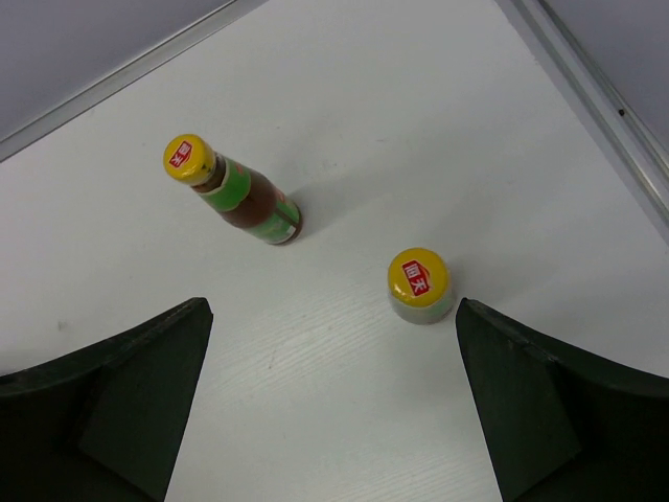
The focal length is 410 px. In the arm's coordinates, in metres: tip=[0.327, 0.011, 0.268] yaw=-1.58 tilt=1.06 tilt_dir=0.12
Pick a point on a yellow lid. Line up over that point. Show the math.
Yellow lid: pixel (419, 276)
Going straight down, the gripper lands at: (397, 320)
Gap right in the image ~ 0.029 m
Gap up in the image ~ 0.019 m
Image right, in the arm's axes = (cos(yaw), sin(yaw)) = (cos(-1.58), sin(-1.58)) = (-0.009, -1.000)
Image up, in the arm's axes = (-sin(yaw), cos(yaw)) = (1.000, -0.009)
Move = gap right * image right + gap up * image up = 0.029 * (-0.009, -1.000) + 0.019 * (1.000, -0.009) = (0.019, -0.029) m
Goal = tip + move = (0.327, 0.011) + (0.019, -0.029) = (0.346, -0.018) m
Distance to move = sqrt(0.019**2 + (-0.029)**2) = 0.035 m
Already lined up (within 0.02 m)? 0.035 >= 0.02, so no
